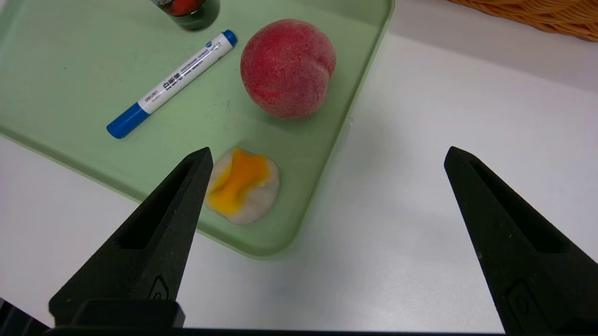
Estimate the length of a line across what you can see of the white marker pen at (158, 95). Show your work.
Physical span ≈ 14.5 cm
Opposite edges: (111, 134), (234, 34)
Apparent span = √((234 - 111)² + (134 - 34)²) = 159 px
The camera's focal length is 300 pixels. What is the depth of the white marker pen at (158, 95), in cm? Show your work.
Distance from the camera = focal length × physical span / apparent span = 300 × 14.5 / 159 = 27.4 cm
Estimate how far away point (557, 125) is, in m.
0.239
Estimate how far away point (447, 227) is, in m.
0.241
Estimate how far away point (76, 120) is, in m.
0.299
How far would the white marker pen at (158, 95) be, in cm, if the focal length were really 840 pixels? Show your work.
Distance from the camera = focal length × physical span / apparent span = 840 × 14.5 / 159 = 76.6 cm
